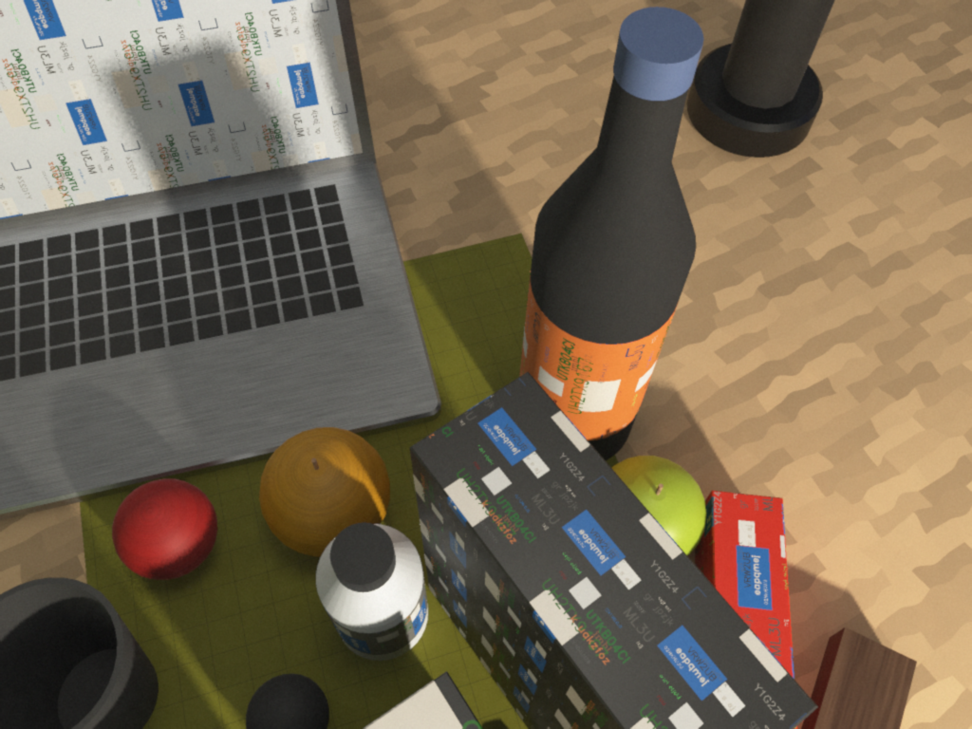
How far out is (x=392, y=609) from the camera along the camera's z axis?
429mm

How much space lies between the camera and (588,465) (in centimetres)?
34.1

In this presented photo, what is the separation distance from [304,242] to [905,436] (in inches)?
16.78

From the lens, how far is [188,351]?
58.0cm

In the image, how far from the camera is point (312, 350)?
0.582 meters

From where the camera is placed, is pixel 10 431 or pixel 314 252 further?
pixel 314 252

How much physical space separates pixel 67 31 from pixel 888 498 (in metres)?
0.593

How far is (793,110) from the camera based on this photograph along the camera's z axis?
2.194 ft

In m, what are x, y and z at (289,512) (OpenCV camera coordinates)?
(-0.106, 0.080, 0.476)

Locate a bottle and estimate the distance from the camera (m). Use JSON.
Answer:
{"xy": [616, 240], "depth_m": 0.377}

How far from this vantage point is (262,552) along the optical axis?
52.6cm

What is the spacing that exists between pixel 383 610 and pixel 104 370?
27.2 centimetres

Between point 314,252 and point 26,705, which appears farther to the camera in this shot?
point 314,252

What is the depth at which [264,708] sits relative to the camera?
0.444 metres

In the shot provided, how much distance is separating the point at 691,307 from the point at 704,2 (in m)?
0.329

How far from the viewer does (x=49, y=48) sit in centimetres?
55.8

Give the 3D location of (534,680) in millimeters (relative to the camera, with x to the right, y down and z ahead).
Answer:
(21, 137, 383)

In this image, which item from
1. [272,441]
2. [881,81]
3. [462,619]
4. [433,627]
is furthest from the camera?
[881,81]

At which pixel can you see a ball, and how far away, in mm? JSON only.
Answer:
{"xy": [288, 704], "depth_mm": 444}
